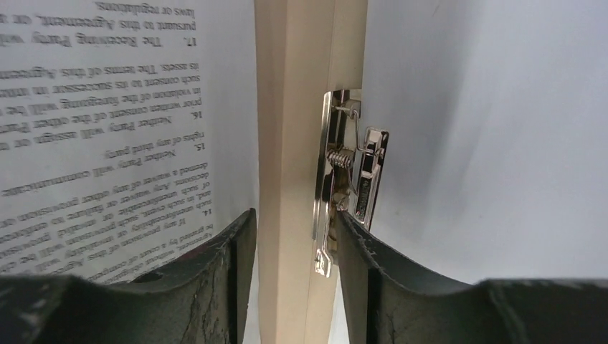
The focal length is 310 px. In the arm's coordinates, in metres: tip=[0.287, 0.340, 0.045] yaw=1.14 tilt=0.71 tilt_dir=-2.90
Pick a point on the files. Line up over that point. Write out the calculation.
Files: pixel (121, 122)
Going straight down, the gripper lands at: (294, 207)
Gap right in the image ≈ -0.039 m
Gap up in the image ≈ 0.046 m
Image right, in the arm's axes = (cos(yaw), sin(yaw)) = (cos(1.14), sin(1.14)) = (0.418, 0.909)
Image up, in the arm's axes = (-sin(yaw), cos(yaw)) = (-0.909, 0.418)
Move = gap right × image right + gap up × image up = -0.039 × (0.418, 0.909) + 0.046 × (-0.909, 0.418) = (-0.058, -0.016) m
New position = tip + move = (0.287, 0.340) + (-0.058, -0.016) = (0.229, 0.324) m
Distance to move = √((-0.058)² + (-0.016)²) = 0.060 m
Lined up before the move (within 0.02 m)? 0.060 ≥ 0.02, so no
